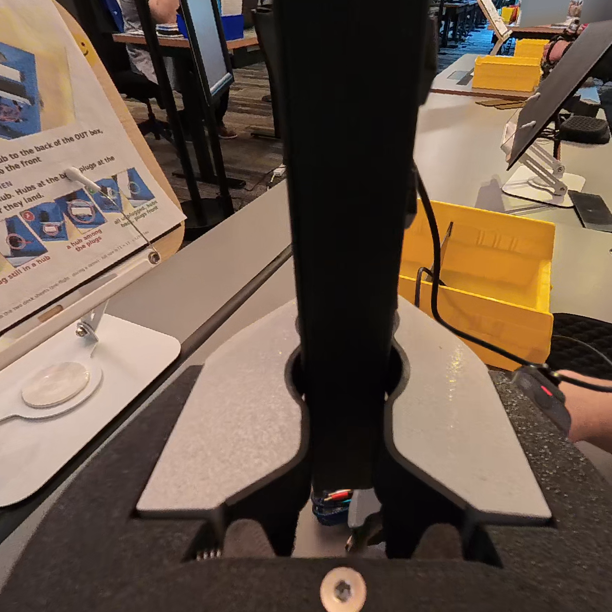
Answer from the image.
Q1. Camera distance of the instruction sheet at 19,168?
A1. 32.3cm

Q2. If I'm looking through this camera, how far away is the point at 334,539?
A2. 30.0cm

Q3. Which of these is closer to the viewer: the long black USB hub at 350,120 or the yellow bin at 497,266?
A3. the long black USB hub

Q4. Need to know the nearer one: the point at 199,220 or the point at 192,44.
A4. the point at 192,44

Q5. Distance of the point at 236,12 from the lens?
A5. 216.7cm

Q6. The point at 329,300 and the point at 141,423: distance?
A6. 4.6cm

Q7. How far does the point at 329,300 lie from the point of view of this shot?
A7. 7.7cm

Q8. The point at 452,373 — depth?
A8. 8.8cm

